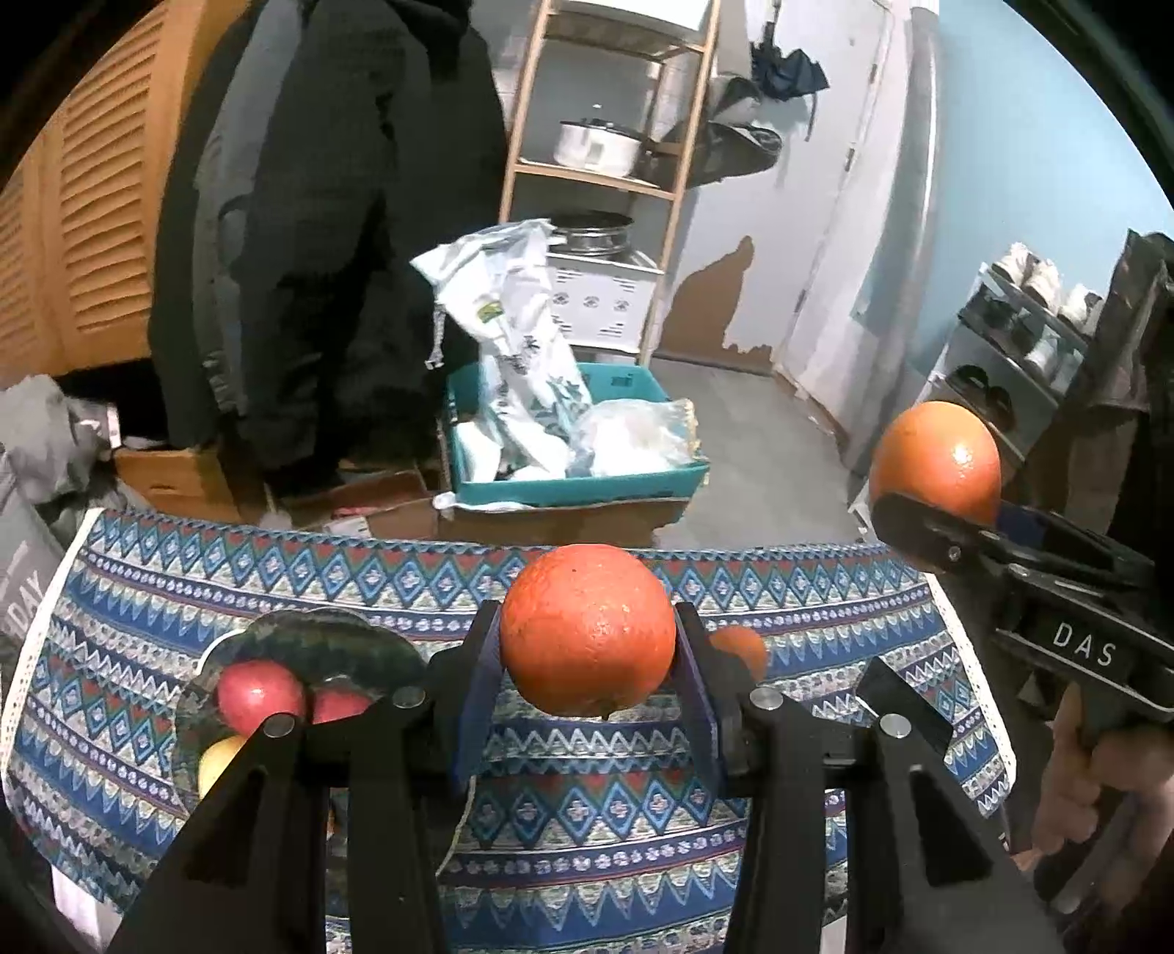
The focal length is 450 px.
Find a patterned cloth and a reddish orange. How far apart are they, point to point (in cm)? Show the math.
Patterned cloth: pixel (593, 839), depth ≈ 24.8 cm
Reddish orange: pixel (588, 621), depth ≈ 9.7 cm
Offset across the image ≈ 21.4 cm
Depth offset = 24.8 - 9.7 = 15.1 cm
Straight-line distance = sqrt(offset across the image^2 + depth offset^2) = sqrt(21.4^2 + 15.1^2) = 26.2 cm
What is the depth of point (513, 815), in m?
0.246
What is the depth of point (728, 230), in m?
1.404
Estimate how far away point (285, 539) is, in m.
0.377
